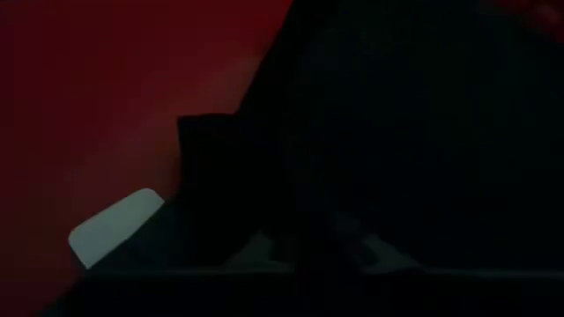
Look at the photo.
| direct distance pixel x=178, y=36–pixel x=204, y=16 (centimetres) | 2.6 |
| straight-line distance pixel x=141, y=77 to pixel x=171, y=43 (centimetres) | 3.1 |
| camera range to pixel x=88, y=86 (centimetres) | 13.8 |
